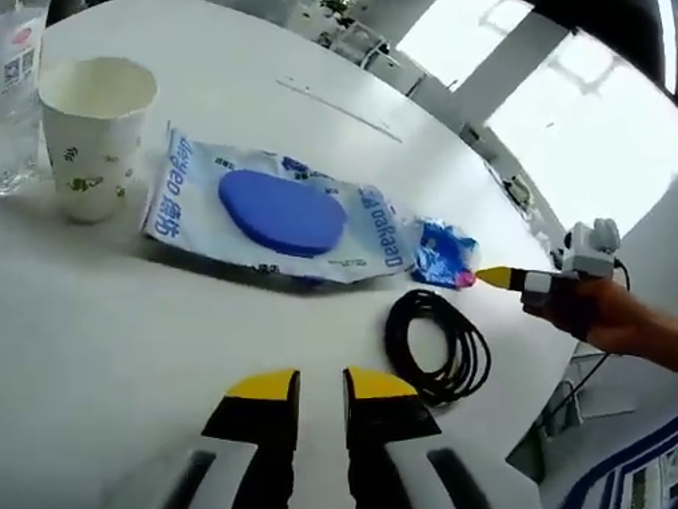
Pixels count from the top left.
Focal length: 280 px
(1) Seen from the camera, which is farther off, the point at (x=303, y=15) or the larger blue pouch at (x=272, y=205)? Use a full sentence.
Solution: Comparing the point at (x=303, y=15) with the larger blue pouch at (x=272, y=205), the object at greater depth is the point at (x=303, y=15).
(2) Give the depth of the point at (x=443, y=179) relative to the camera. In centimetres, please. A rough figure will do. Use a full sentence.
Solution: Along the camera's viewing axis, the point at (x=443, y=179) is 58 centimetres out.
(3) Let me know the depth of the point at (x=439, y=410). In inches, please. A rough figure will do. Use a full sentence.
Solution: From where the picture was taken, the point at (x=439, y=410) is about 8 inches away.
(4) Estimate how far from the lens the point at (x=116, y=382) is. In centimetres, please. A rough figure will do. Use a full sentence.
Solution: The point at (x=116, y=382) lies at roughly 9 centimetres from the camera.
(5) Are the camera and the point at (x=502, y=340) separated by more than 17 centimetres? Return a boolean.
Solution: True
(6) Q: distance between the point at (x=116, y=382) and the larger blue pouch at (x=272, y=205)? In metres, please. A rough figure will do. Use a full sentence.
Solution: From the point at (x=116, y=382) to the larger blue pouch at (x=272, y=205) it is 0.16 metres.
